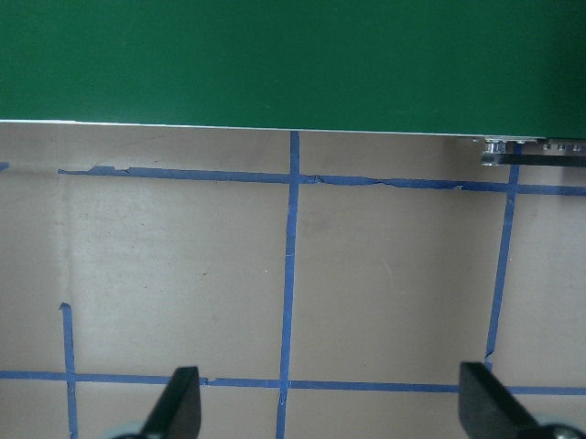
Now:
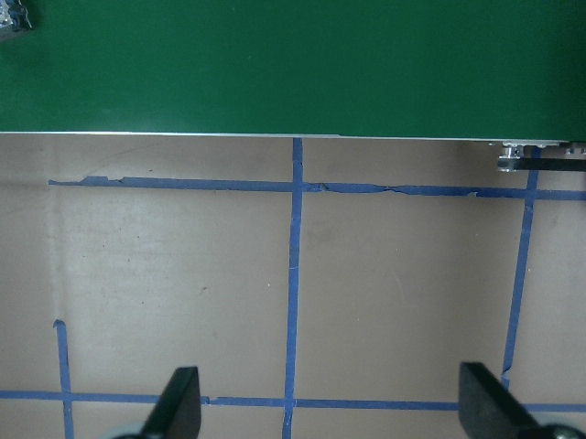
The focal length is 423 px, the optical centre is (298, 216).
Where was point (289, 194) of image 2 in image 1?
[287, 185]
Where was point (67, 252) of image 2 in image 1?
[74, 238]
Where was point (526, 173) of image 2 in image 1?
[508, 167]
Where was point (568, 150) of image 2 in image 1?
[545, 146]
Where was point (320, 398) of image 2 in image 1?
[313, 380]
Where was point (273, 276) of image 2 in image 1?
[270, 263]
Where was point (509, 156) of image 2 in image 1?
[492, 152]
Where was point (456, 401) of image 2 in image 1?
[442, 383]
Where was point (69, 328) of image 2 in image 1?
[74, 311]
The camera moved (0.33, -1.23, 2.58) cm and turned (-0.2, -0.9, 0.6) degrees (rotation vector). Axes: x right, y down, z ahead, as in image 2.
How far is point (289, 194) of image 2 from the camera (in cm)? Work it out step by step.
In image 1: (287, 185)
Lens distortion: small
Without the rotation = (287, 185) rotated by (0.2, 0.9, -0.6) degrees = (293, 184)
Disparity in y = 184 - 194 = -10 px
Pixels from centre = 184 - 216 = -32 px
Depth = (focal length * move down - pixels from centre * move ahead) / disparity = (423 * (-1.23) - (-32) * 2.58) / (-10) = (-520.29 - (-82.56)) / (-10) = -437.73 / (-10) = 43.8 cm
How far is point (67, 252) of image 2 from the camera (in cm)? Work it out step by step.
In image 1: (74, 238)
Lens distortion: small
Without the rotation = (74, 238) rotated by (0.2, 0.9, -0.6) degrees = (83, 239)
Disparity in x = 83 - 67 = 16 px
Pixels from centre = 83 - 298 = -215 px
Depth = (focal length * move right - pixels from centre * move ahead) / disparity = (423 * 0.33 - (-215) * 2.58) / 16 = (139.59 - (-554.7)) / 16 = 694.29 / 16 = 43.4 cm
